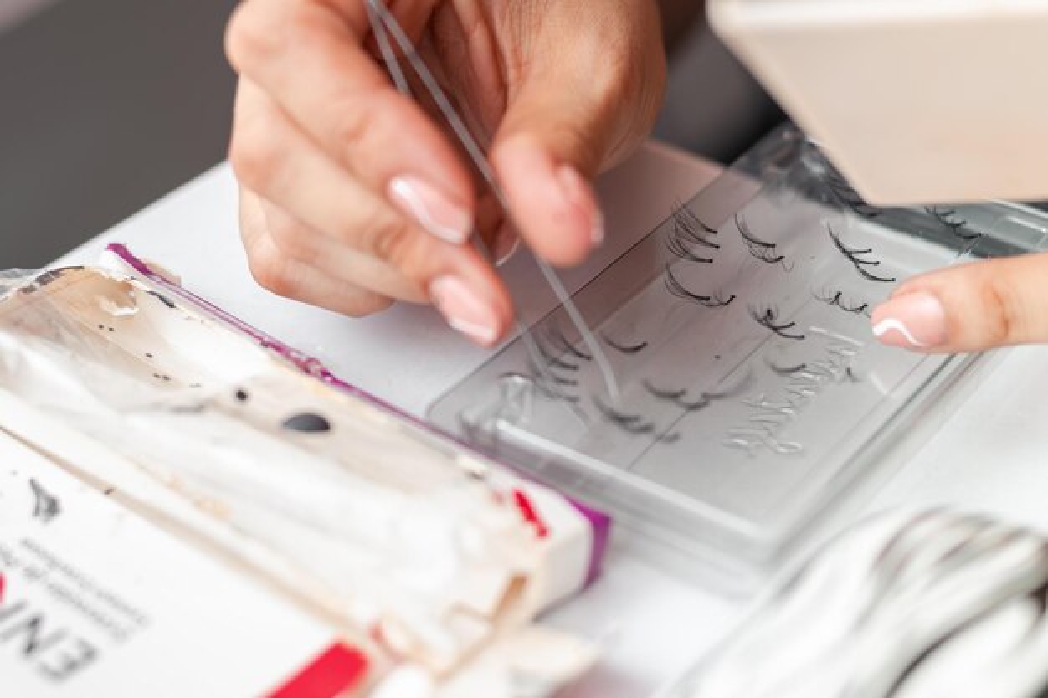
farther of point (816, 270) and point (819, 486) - point (816, 270)
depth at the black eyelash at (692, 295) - 0.35 m
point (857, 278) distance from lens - 0.35 m
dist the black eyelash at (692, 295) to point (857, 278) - 0.03 m
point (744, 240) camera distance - 0.36 m
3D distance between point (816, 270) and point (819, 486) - 0.06 m
